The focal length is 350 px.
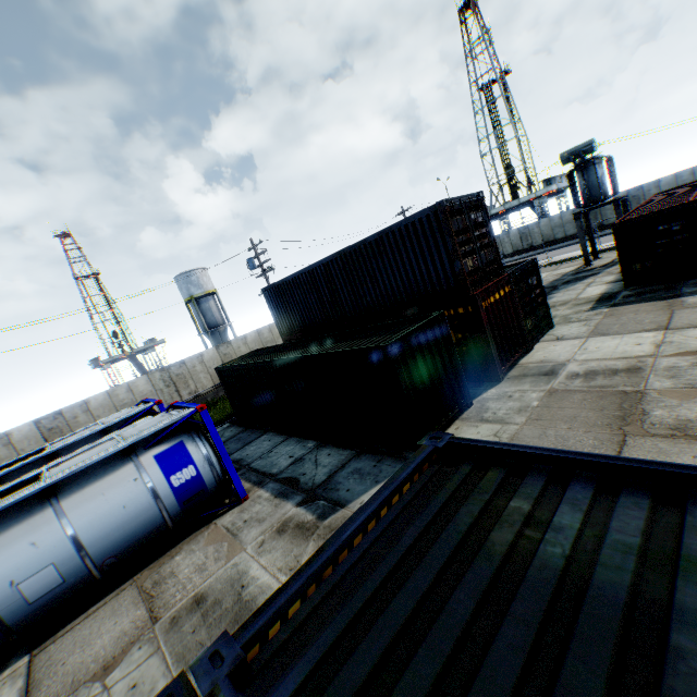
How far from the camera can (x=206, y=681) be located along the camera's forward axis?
6.23 feet

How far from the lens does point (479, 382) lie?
38.8 feet

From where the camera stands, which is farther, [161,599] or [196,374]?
[196,374]

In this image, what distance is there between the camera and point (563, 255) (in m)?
31.9

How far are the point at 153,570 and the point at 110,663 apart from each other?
7.41 ft

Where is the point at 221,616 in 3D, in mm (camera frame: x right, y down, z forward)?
(-2268, 4799, 6230)

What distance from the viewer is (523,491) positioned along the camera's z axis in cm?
254

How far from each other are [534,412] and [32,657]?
39.8 ft

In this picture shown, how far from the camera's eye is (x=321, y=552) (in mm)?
2516

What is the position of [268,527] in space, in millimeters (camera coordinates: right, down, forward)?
(-1902, 4257, 8281)

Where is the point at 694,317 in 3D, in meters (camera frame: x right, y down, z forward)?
(10.67, -0.96, 10.75)

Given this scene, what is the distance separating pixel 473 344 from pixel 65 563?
11.9 meters

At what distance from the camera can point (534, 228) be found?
141ft

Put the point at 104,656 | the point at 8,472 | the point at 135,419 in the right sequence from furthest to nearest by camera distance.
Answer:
the point at 135,419 → the point at 8,472 → the point at 104,656

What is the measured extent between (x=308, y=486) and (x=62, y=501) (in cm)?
548

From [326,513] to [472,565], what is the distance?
650cm

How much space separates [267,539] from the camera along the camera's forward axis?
7.86 meters

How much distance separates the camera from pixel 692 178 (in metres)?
32.3

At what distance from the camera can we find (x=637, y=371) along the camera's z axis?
29.5ft

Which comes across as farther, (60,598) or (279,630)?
(60,598)

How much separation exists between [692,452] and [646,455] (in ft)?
2.06

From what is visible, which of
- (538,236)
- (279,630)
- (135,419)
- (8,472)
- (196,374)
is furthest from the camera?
(538,236)

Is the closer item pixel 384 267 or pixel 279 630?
pixel 279 630
